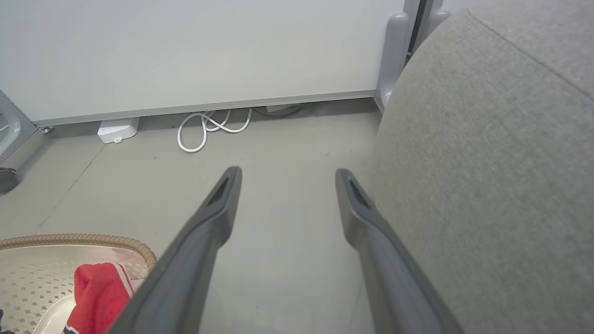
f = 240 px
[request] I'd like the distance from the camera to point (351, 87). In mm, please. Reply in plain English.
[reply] From where the picture was taken, point (351, 87) is about 560 mm away.
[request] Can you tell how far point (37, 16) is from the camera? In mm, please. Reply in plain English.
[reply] From the lens, point (37, 16) is about 411 mm away.
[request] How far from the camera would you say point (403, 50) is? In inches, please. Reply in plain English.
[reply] The distance from the camera to point (403, 50) is 20 in.
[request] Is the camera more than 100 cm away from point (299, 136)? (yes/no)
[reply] No
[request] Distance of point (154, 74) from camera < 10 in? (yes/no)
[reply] No
